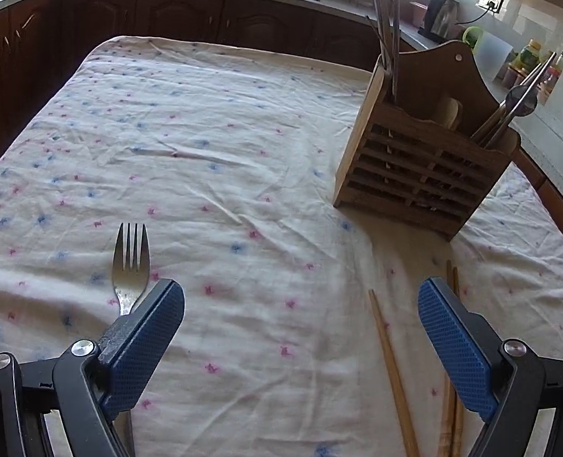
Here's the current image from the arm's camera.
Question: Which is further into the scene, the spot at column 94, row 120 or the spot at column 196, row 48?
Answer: The spot at column 196, row 48 is the farther one.

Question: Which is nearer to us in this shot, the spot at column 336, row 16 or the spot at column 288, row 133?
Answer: The spot at column 288, row 133 is closest.

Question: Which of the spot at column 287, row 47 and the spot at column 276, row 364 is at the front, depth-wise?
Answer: I'd say the spot at column 276, row 364.

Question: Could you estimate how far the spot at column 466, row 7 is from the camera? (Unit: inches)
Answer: 52.4 inches or so.

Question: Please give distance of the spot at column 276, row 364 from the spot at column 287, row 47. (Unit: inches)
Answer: Approximately 48.9 inches.

